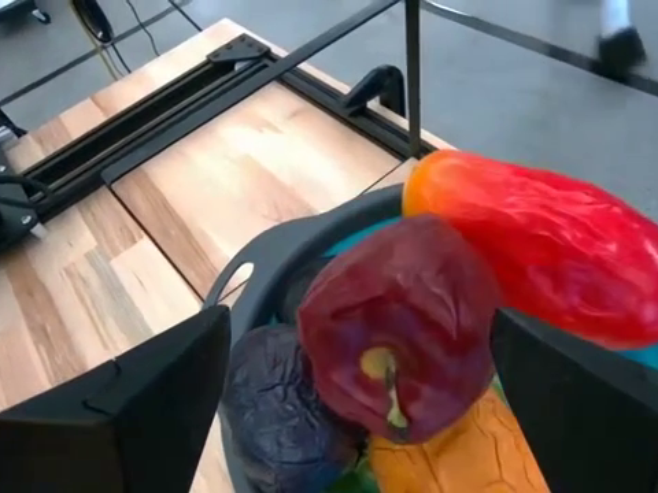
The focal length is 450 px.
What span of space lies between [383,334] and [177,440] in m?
0.062

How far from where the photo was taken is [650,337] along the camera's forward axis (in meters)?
0.146

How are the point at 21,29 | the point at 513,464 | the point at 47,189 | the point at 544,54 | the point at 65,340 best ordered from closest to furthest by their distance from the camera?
the point at 513,464, the point at 65,340, the point at 47,189, the point at 544,54, the point at 21,29

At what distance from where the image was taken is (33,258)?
43.4 cm

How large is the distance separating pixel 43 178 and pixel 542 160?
137.6cm

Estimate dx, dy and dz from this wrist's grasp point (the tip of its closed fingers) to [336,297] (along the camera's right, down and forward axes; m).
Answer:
(-0.006, -0.004, 0.019)

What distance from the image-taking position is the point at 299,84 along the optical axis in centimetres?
50.4

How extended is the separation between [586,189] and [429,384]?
3.93 inches

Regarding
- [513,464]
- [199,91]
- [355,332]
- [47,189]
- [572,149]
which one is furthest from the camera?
[572,149]

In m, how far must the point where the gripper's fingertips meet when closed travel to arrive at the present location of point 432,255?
0.034

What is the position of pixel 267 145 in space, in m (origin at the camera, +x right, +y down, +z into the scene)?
(-0.064, -0.106, 0.468)

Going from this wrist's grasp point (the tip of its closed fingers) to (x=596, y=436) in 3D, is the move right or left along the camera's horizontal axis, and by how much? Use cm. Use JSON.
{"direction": "right", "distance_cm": 3.5}

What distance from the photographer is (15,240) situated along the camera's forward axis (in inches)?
17.19

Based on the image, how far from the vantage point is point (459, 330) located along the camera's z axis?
0.121 meters

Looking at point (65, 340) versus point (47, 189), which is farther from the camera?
point (47, 189)

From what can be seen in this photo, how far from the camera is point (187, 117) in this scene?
0.509 m

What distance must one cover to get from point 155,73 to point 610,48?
1740 mm

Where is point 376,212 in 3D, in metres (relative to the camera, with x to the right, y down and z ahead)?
(0.025, -0.018, 0.235)

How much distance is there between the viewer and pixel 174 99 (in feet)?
1.724

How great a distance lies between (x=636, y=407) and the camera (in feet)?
0.210

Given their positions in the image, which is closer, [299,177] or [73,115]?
[299,177]

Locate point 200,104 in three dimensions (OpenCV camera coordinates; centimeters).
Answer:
(-14.8, -16.4, 51.1)

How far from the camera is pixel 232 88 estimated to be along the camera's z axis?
52.3cm

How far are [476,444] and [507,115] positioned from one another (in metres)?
1.606

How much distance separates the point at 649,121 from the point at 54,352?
171.9 centimetres

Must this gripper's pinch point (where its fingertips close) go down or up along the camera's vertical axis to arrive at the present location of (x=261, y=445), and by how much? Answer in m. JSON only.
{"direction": "down", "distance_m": 0.044}
